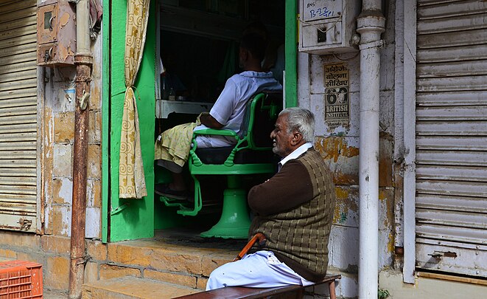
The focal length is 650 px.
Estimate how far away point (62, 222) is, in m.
6.234
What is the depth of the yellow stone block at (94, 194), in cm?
589.8
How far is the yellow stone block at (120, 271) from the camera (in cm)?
567.4
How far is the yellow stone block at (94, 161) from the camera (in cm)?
590.6
